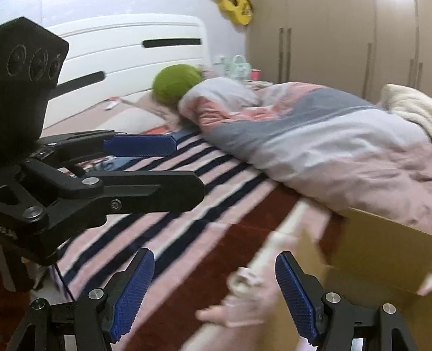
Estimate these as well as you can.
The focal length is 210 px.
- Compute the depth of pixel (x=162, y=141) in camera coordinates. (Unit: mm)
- 173 mm
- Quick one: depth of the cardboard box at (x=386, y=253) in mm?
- 155 mm
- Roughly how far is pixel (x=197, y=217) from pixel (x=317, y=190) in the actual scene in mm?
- 262 mm
